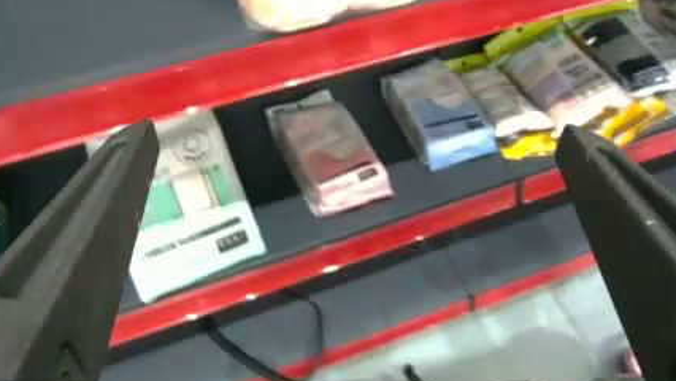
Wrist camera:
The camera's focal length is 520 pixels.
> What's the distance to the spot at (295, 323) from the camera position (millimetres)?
1069 mm
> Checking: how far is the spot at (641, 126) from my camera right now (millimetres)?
850 mm
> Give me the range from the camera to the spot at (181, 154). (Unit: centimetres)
71.5 cm
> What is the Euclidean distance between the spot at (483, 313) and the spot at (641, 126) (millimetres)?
538 mm
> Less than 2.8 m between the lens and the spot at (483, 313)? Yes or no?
Yes
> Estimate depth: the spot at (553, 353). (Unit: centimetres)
117.9 cm
